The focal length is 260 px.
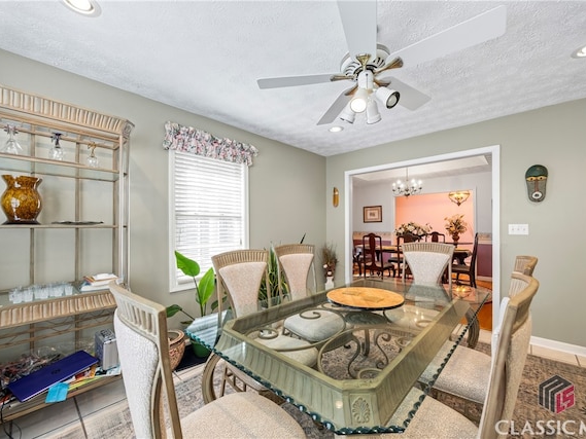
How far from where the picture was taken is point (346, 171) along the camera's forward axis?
440 cm

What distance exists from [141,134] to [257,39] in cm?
148

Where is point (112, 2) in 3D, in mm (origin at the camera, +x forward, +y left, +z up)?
(1427, 992, 1197)

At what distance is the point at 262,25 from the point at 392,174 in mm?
5581

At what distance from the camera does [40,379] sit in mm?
1652

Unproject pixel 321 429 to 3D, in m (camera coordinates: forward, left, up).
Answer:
(1.63, -0.18, -1.32)

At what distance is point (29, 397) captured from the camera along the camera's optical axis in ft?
5.05

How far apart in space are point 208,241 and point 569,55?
350 cm

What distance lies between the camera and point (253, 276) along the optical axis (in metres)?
2.11

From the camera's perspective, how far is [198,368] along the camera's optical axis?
7.64 feet

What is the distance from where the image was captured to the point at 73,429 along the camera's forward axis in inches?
63.9

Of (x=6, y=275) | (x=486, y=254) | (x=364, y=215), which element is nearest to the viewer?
(x=6, y=275)

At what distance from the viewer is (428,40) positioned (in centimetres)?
128

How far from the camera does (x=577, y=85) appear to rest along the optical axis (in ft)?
7.52

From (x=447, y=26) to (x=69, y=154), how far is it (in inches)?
113

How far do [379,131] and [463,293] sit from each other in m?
2.17

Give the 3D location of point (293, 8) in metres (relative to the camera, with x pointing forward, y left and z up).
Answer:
(1.45, 0.00, 1.18)

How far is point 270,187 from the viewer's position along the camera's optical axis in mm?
3696

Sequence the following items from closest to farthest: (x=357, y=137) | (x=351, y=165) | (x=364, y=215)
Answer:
(x=357, y=137), (x=351, y=165), (x=364, y=215)

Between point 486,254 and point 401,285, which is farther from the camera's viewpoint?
point 486,254

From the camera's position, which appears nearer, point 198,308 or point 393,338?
point 393,338

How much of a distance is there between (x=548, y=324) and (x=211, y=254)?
3.69 meters

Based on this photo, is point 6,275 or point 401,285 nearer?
point 6,275
